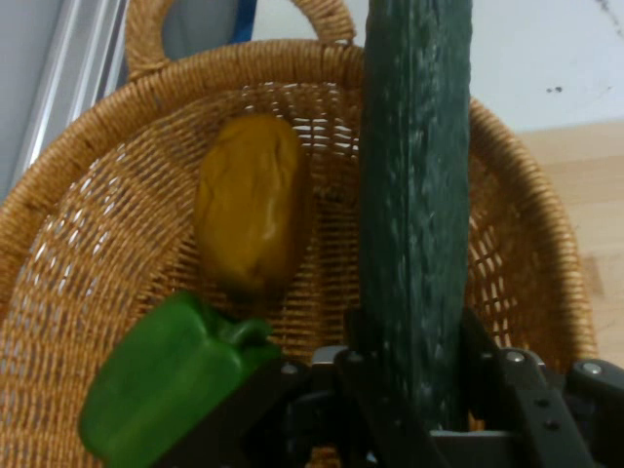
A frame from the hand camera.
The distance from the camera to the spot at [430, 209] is 154mm.
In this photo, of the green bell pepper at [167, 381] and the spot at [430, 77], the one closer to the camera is the spot at [430, 77].
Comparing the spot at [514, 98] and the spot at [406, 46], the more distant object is the spot at [514, 98].
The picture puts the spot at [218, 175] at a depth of 263mm.
